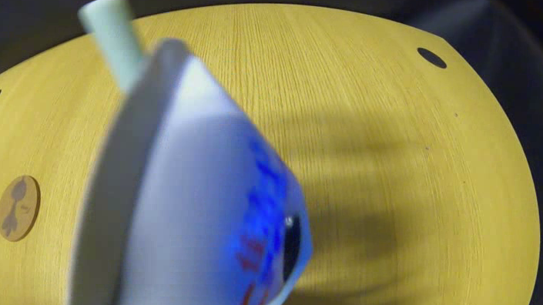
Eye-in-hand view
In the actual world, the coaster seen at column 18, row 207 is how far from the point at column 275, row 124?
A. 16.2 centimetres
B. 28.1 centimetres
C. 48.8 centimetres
B
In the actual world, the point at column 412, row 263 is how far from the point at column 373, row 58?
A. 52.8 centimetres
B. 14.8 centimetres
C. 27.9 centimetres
C
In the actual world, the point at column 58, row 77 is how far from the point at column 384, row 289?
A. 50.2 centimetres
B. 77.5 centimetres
A
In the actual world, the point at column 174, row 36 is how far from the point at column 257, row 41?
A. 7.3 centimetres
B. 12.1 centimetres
B
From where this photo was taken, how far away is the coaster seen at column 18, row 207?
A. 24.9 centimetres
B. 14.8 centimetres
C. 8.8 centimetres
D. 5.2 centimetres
B
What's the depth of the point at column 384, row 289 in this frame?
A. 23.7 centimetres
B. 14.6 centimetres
B
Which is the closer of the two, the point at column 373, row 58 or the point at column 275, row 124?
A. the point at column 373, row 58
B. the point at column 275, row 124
B
